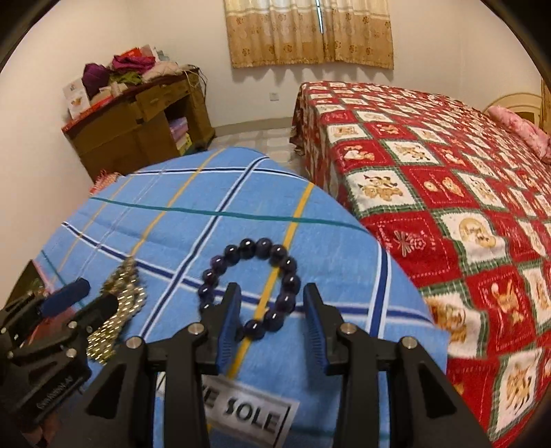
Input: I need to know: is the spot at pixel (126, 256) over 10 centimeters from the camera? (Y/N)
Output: Y
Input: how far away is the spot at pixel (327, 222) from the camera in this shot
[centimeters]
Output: In camera coordinates, the spot at pixel (327, 222) has a depth of 17.8 centimeters.
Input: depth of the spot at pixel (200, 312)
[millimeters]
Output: The depth of the spot at pixel (200, 312) is 145 millimeters.
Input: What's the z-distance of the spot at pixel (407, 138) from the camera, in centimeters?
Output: The distance from the camera to the spot at pixel (407, 138) is 30.5 centimeters.
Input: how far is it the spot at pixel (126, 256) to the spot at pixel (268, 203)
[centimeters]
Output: The vector from the spot at pixel (126, 256) to the spot at pixel (268, 203) has a length of 16.8 centimeters.
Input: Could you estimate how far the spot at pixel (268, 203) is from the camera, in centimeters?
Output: The distance between the lens and the spot at pixel (268, 203) is 20.9 centimeters.
